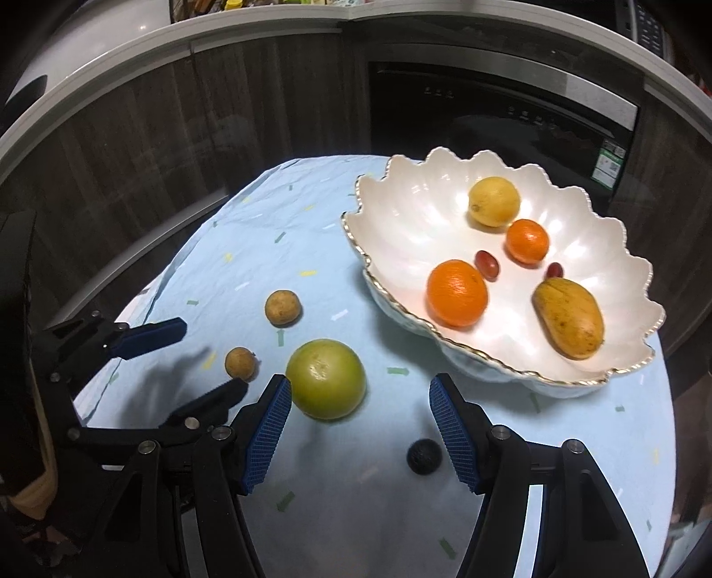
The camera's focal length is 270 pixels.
Please tell me the depth of the spot at pixel (584,207) as seen from the camera. Round it. Tell me briefly.
=> 21 cm, roughly.
Please tell me the depth of the spot at pixel (205,400) as seen from the camera. Round it. Tell me briefly.
=> 12 cm, roughly.
Please tell me the depth of the spot at pixel (362,393) as seen from the camera. Round it. Tell me briefly.
=> 15 cm, roughly.
Please tell me the depth of the spot at pixel (349,424) as seen from the camera. Round it. Tell me briefly.
=> 16 cm, roughly.
